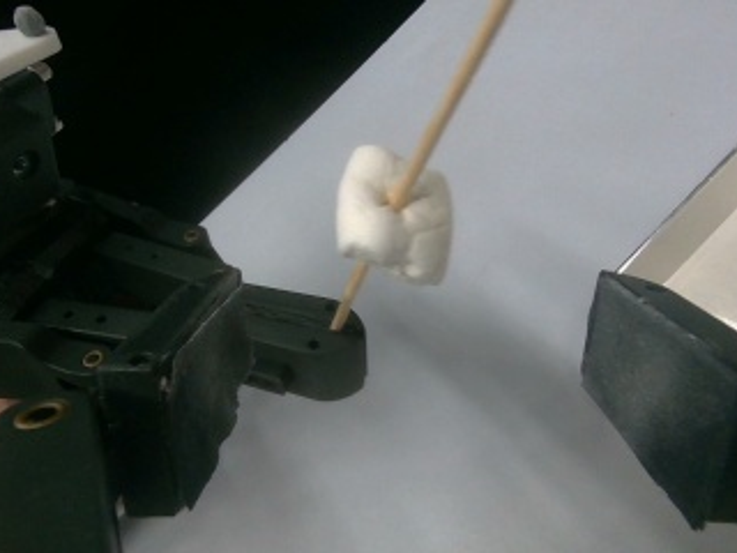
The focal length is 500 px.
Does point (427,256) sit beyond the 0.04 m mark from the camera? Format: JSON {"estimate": true}
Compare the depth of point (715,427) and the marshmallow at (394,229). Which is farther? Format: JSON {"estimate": "marshmallow at (394,229)"}
